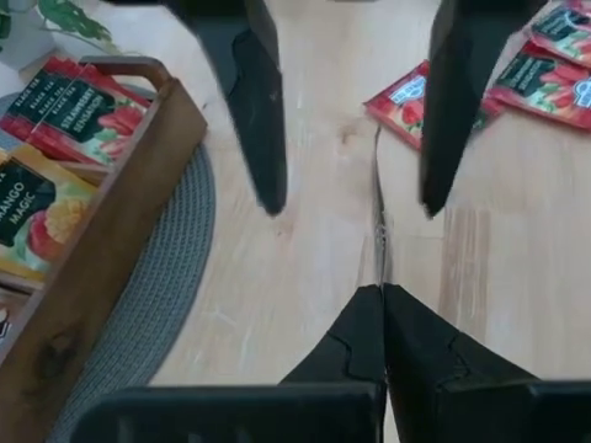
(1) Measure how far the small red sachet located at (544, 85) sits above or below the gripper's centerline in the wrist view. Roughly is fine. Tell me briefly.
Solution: Nudge it 0.05 m up.
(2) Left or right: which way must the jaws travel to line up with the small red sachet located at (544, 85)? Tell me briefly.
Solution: Looks like right.
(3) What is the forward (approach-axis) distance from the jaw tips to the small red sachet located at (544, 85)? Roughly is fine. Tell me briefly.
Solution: Around 0.19 m to go.
